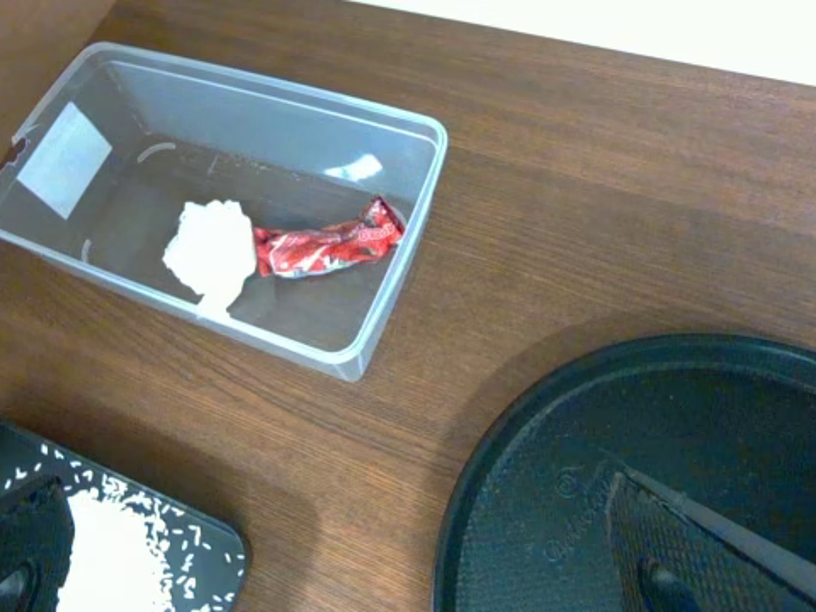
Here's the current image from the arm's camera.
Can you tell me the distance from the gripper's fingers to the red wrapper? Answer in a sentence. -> The red wrapper sits 35.0 cm from the gripper's fingertips.
